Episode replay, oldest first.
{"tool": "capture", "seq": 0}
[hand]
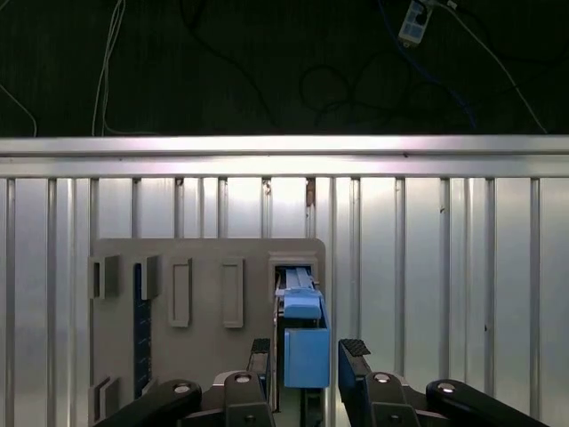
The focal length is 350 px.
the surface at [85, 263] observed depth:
323 millimetres
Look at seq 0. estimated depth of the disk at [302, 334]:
158 millimetres
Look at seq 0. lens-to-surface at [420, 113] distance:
1130 millimetres
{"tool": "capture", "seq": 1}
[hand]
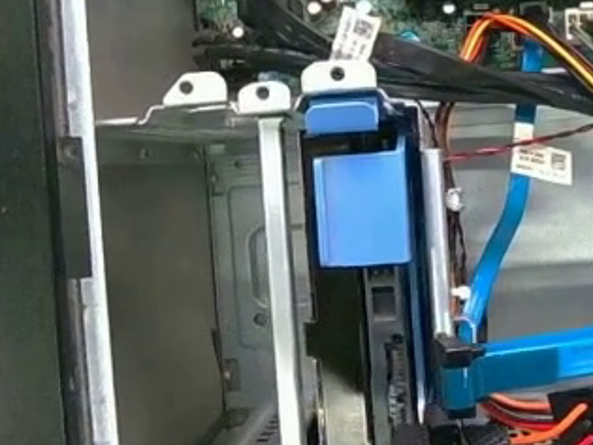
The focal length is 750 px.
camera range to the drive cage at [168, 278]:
282 millimetres
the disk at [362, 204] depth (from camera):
175 millimetres
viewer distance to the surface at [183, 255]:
302 millimetres
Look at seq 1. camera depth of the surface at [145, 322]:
254 millimetres
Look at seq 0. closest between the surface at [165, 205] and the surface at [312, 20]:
the surface at [165, 205]
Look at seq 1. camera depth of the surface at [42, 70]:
171 millimetres
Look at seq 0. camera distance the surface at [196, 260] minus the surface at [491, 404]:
207 millimetres
